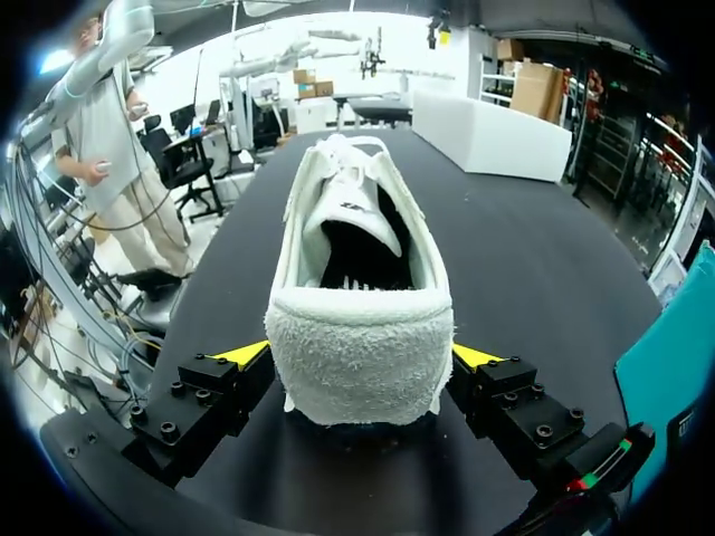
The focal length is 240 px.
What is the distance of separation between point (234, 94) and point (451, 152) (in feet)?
6.542

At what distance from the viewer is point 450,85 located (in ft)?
10.256

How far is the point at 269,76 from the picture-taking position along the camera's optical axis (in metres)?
3.092

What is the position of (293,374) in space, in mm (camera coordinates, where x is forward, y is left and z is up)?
(66, 20, -35)

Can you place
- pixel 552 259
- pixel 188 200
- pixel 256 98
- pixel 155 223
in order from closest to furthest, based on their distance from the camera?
1. pixel 552 259
2. pixel 155 223
3. pixel 188 200
4. pixel 256 98

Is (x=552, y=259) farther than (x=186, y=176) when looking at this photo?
No

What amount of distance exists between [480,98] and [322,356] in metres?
5.450

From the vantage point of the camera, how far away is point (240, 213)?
0.299 metres

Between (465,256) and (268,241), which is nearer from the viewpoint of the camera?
(465,256)

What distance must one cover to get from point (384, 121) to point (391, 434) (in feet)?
5.464

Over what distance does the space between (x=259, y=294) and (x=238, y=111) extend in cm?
215.8

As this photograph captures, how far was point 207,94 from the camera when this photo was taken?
306.7 centimetres

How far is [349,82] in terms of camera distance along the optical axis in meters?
3.117

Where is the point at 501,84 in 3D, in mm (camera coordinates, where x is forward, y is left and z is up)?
(2990, -2804, 3502)

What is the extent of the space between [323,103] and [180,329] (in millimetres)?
3934

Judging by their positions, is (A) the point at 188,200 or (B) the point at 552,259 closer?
(B) the point at 552,259

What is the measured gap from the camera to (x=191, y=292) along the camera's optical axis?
19.3cm

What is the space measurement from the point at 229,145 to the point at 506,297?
226.8 cm

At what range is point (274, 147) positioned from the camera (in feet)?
7.100

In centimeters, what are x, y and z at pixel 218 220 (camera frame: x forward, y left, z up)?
(173.8, 118.7, 35.9)

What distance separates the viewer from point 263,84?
10.409 feet

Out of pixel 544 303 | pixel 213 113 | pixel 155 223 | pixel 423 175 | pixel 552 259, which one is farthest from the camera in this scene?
pixel 213 113

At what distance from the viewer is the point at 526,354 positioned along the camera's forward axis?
13.8cm
